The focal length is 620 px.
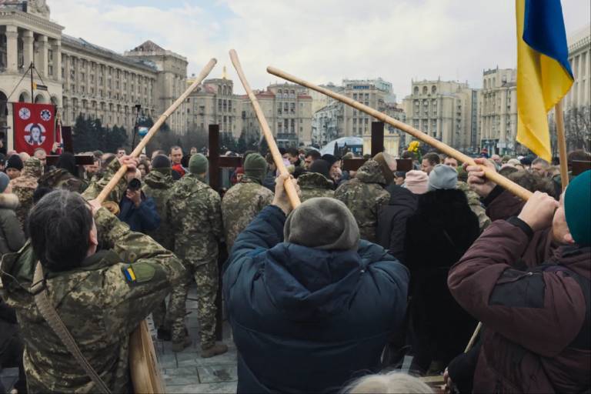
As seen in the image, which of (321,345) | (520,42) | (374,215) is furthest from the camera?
(374,215)

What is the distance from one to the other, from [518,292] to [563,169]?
84 centimetres

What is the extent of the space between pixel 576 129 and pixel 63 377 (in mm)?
60564

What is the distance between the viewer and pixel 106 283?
8.35 ft

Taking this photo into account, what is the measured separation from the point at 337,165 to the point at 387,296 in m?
7.88

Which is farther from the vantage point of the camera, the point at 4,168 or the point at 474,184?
the point at 4,168

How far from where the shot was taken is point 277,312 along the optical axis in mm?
2301

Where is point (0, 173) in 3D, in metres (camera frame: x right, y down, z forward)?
(-2.44, -0.19, 5.15)

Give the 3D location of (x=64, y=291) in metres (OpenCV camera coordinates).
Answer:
(-0.93, 0.38, 2.51)

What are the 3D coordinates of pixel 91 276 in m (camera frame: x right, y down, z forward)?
(-0.83, 0.33, 2.55)

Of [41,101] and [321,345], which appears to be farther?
[41,101]

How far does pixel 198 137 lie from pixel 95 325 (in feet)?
242

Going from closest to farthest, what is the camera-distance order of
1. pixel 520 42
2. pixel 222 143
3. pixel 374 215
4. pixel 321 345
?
1. pixel 321 345
2. pixel 520 42
3. pixel 374 215
4. pixel 222 143

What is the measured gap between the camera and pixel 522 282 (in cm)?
203

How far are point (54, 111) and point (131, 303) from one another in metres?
9.61

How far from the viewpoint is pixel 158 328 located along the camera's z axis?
6.59 m

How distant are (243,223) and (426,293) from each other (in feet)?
6.74

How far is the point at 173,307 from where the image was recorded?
6090 millimetres

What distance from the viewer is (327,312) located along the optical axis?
2.21 metres

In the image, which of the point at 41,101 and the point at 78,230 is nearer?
the point at 78,230

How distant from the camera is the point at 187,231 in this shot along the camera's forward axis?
6176mm

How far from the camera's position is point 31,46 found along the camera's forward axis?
70.2m

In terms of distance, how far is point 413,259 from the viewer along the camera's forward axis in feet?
15.0
